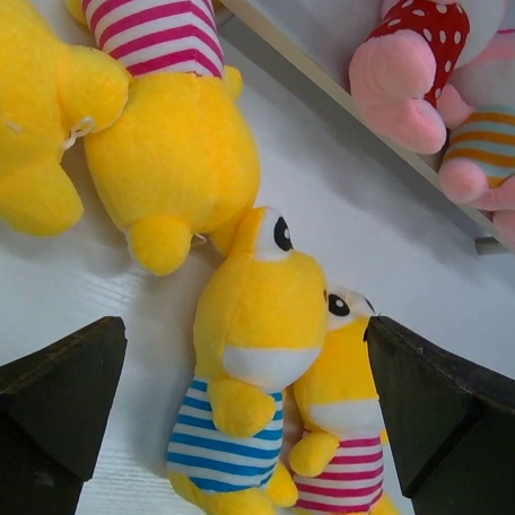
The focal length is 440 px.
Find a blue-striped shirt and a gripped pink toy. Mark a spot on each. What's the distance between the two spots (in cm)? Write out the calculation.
Blue-striped shirt: at (223, 463), depth ≈ 26.3 cm
Gripped pink toy: at (514, 87), depth ≈ 37.7 cm
Difference in the image plane ≈ 36.6 cm
Depth difference = 37.7 − 26.3 = 11.4 cm
Distance = √(difference in the image plane² + depth difference²) = √(36.6² + 11.4²) = 38.3 cm
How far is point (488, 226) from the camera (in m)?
0.488
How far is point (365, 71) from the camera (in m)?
0.305
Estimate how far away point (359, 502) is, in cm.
33.0
